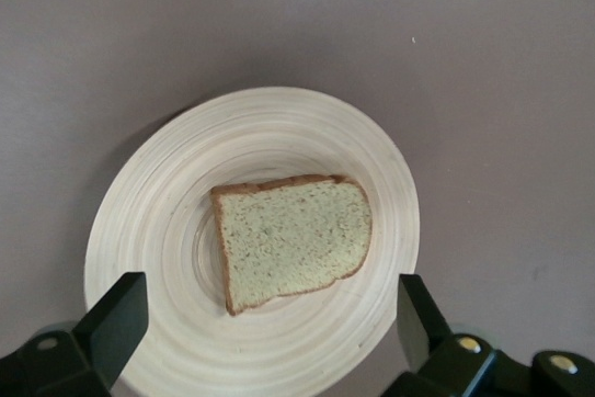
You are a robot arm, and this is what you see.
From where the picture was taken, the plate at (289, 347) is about 41.1 cm away.
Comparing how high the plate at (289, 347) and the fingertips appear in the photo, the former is lower.
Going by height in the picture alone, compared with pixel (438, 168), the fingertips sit lower.
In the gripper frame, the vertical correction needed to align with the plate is 16.2 cm down.
